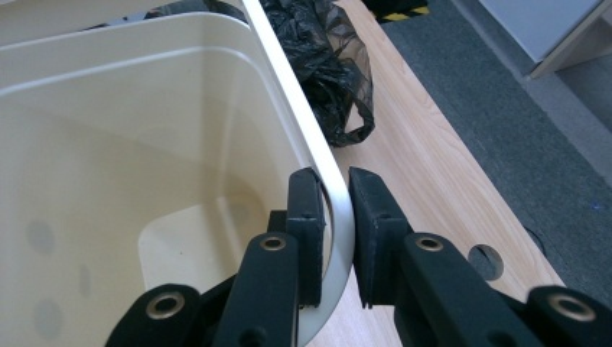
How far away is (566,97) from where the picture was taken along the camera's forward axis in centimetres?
137.7

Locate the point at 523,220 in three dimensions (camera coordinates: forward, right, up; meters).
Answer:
(1.115, 0.782, -0.169)

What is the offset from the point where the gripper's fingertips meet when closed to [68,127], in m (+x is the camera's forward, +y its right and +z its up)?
(0.092, -0.164, 0.036)

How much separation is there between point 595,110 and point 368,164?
4.848ft

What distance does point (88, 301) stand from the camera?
227 mm

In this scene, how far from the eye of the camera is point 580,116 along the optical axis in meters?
1.34

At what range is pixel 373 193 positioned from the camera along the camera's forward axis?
0.09m

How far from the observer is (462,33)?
151.1cm

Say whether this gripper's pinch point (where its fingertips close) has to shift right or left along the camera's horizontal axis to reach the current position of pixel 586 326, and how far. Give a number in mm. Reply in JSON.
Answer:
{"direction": "right", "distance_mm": 36}

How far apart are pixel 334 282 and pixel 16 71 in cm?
19.9

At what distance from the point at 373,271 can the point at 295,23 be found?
30.7 centimetres

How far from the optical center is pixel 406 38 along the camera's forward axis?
1474mm

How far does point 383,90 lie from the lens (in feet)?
1.80

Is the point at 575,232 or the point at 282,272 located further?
the point at 575,232

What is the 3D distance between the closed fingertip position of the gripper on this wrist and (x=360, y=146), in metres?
0.39

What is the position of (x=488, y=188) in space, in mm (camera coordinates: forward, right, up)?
(479, 281, -24)

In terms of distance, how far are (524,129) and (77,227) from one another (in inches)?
60.06

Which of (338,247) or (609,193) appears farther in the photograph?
(609,193)

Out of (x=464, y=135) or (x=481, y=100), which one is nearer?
(x=464, y=135)

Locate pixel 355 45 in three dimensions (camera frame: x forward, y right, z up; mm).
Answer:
(398, 64, 162)

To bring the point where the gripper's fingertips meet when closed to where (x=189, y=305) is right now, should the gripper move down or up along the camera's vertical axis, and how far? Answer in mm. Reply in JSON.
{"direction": "down", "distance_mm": 17}

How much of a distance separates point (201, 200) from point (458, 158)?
0.39m

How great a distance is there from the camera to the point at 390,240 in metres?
0.07

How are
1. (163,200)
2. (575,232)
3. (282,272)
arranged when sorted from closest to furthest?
(282,272) < (163,200) < (575,232)

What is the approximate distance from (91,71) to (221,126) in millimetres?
93

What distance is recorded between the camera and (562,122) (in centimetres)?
131.6

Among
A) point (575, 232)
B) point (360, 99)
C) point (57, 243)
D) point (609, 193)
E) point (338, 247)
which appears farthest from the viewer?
point (609, 193)
